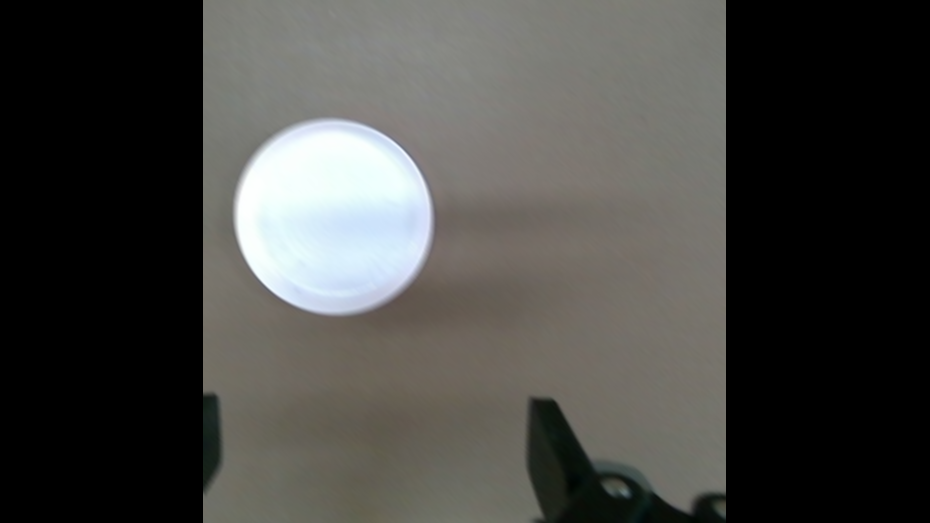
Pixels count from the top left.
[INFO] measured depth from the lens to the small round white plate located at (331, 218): 0.515 m.
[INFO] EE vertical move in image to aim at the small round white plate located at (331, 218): Up.
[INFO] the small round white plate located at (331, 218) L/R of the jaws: Left.
